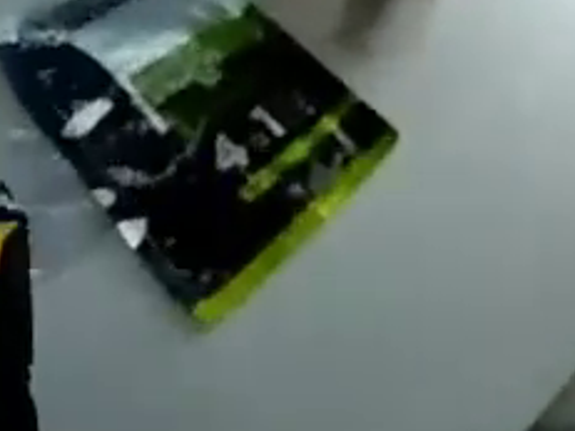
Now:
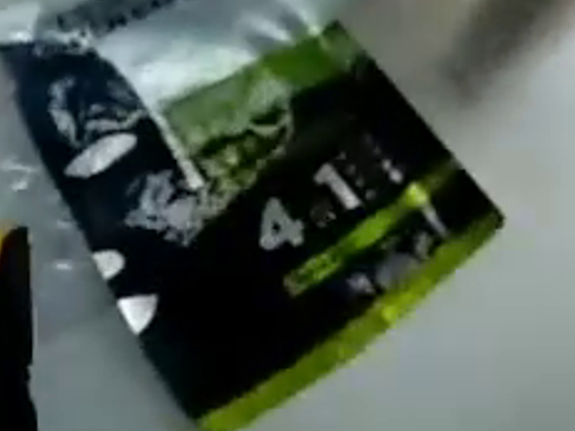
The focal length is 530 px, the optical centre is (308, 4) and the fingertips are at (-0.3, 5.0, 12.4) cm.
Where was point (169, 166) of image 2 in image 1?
[140, 120]
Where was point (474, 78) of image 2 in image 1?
[361, 30]
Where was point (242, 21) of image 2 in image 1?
[179, 10]
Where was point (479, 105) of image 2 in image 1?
[367, 50]
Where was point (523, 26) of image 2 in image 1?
out of view
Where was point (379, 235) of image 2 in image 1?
[304, 153]
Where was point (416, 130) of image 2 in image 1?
[322, 75]
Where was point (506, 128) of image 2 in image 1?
[390, 65]
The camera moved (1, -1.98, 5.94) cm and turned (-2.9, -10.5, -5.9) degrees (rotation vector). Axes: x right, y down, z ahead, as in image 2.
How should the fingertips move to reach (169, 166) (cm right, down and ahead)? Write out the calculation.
Same point in image 1: (140, 120)
Lens distortion: large, but it mostly cancels out here
Without the rotation = (140, 120) rotated by (2.9, 10.5, 5.9) degrees = (234, 76)
Parallax in y = 76 - 166 = -90 px
Pixels from centre = 76 - 4 = 72 px
Depth = (focal length * move down - pixels from centre * move ahead) / parallax = (530 * (-1.98) - 72 * 5.94) / (-90) = (-1049.4 - 427.68) / (-90) = -1477.08 / (-90) = 16.4 cm
Right of the camera ≈ -4.6 cm
Down from the camera ≈ 5.3 cm
Offset = (right, down, depth) - fingertips = (-4.6, 5.3, 16.4) - (-0.3, 5.0, 12.4) = (-4.3, 0.3, 4.0) cm
Between the fingers? no
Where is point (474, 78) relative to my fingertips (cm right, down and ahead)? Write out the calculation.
Same point in image 1: (361, 30)
Lens distortion: small
Without the rotation = (361, 30) rotated by (2.9, 10.5, 5.9) degrees = (460, 14)
Parallax in y = 14 - 78 = -64 px
Pixels from centre = 14 - 4 = 10 px
Depth = (focal length * move down - pixels from centre * move ahead) / parallax = (530 * (-1.98) - 10 * 5.94) / (-64) = (-1049.4 - 59.4) / (-64) = -1108.8 / (-64) = 17.3 cm
Right of the camera ≈ 5.6 cm
Down from the camera ≈ 2.5 cm
Offset = (right, down, depth) - fingertips = (5.6, 2.5, 17.3) - (-0.3, 5.0, 12.4) = (5.9, -2.5, 4.9) cm
Between the fingers? no
